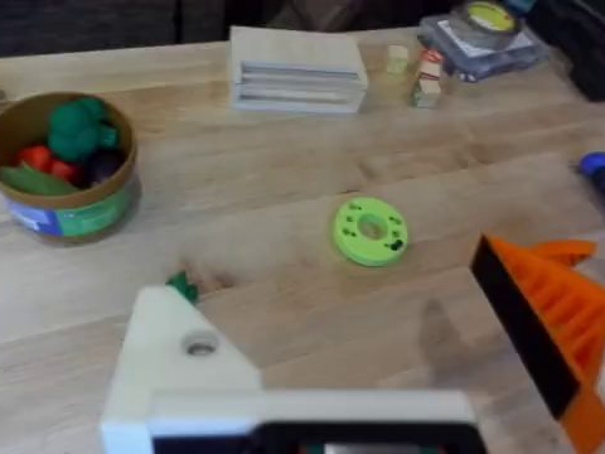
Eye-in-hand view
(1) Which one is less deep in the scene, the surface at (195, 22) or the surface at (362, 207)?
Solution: the surface at (362, 207)
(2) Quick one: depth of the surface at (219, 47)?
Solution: 69.8 centimeters
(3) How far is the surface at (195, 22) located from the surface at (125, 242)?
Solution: 191.7 centimeters
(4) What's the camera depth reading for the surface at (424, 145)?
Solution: 67.1 centimeters
